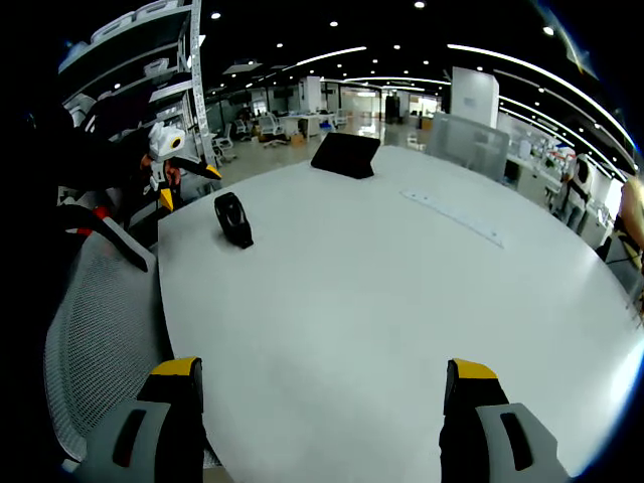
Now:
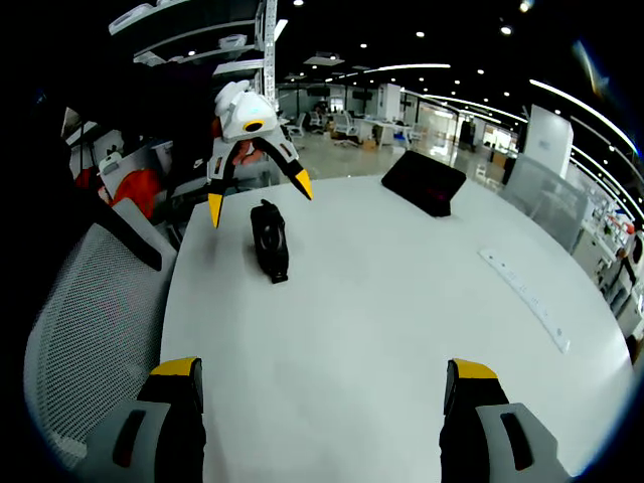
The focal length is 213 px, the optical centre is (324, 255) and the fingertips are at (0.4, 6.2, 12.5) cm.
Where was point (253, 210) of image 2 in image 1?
[215, 200]
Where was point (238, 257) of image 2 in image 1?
[210, 242]
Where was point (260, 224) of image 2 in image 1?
[224, 206]
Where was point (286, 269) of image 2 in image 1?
[250, 237]
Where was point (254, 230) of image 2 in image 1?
[218, 215]
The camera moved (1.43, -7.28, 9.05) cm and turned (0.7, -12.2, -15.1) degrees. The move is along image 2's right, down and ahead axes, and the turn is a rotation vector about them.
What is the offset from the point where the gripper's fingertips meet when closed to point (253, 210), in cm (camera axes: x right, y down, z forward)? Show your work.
Same point in image 1: (215, 200)
Lens distortion: too large to triangulate
Depth ≈ 31.8 cm
Right of the camera ≈ -11.2 cm
Down from the camera ≈ -7.1 cm
Offset = (right, down, depth) - fingertips = (-11.2, -7.1, 31.8) - (0.4, 6.2, 12.5) = (-11.6, -13.3, 19.3) cm
Between the fingers? no
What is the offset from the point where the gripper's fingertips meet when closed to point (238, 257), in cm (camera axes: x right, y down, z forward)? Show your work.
Same point in image 1: (210, 242)
Lens distortion: too large to triangulate
Depth ≈ 33.4 cm
Right of the camera ≈ -14.1 cm
Down from the camera ≈ 0.2 cm
Offset = (right, down, depth) - fingertips = (-14.1, 0.2, 33.4) - (0.4, 6.2, 12.5) = (-14.5, -6.0, 20.9) cm
Between the fingers? no
